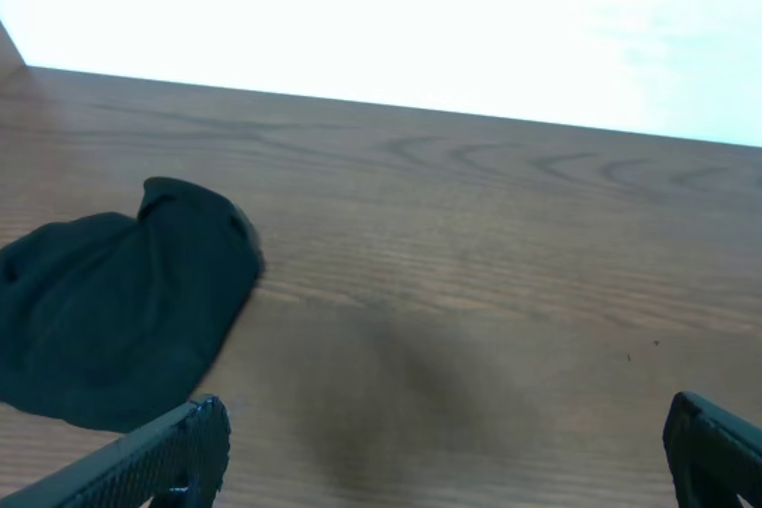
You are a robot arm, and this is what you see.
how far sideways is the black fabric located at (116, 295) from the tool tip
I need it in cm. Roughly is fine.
Estimate: 26cm left.

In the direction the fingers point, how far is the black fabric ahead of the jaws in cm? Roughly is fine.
About 24cm.

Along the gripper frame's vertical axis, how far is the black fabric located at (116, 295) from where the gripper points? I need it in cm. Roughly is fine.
Shift 12cm down.

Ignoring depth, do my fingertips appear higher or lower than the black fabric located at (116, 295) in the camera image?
The fingertips are lower in the camera image.

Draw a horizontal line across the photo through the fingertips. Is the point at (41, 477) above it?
No.

